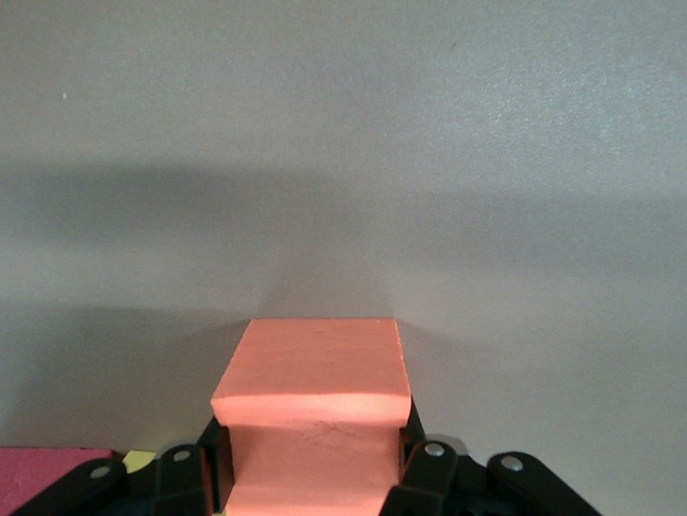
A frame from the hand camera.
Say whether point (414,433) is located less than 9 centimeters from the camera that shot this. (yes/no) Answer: no
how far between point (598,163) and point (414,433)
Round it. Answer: That's roughly 12 centimeters.
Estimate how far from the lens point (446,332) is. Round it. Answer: Around 18 centimeters.
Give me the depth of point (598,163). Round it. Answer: About 16 centimeters.
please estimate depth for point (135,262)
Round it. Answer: Point (135,262) sits about 18 centimeters away.
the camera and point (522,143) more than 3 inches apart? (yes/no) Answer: yes
